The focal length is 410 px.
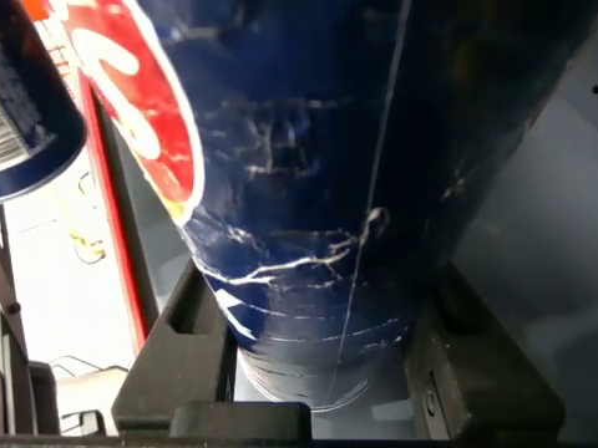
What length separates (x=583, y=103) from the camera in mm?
243

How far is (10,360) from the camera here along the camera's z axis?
327 millimetres

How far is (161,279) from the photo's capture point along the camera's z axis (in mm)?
210

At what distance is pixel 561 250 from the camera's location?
21.5cm

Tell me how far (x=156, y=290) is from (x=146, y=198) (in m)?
0.062

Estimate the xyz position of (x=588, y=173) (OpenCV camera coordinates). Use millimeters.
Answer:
(162, -28, 231)

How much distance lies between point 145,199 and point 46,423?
255 millimetres

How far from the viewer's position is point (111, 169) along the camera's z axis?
252 millimetres

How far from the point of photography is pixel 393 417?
0.575 ft

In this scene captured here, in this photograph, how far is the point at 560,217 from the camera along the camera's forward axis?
0.223 meters

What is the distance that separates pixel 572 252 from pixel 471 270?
0.051 meters

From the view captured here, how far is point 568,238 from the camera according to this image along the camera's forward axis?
0.217 m

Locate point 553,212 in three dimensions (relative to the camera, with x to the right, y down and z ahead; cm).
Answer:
(13.9, -0.6, 22.5)

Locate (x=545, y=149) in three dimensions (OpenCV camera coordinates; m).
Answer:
(0.145, -0.044, 0.243)

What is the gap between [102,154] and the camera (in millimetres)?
258
